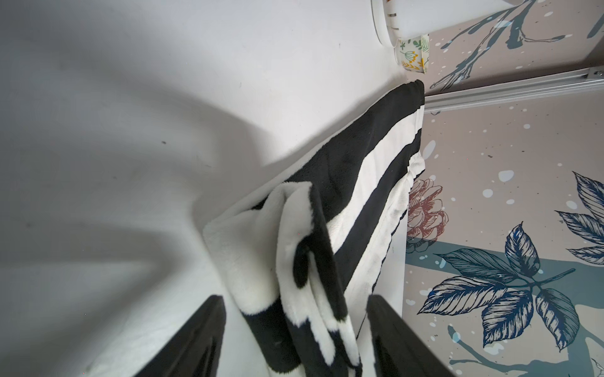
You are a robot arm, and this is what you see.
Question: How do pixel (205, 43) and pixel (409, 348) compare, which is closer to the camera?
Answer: pixel (409, 348)

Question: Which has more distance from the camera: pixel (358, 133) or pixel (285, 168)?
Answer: pixel (358, 133)

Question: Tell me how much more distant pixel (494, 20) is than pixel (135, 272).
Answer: 36.5 centimetres

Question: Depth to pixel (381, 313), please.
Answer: 8.3 centimetres

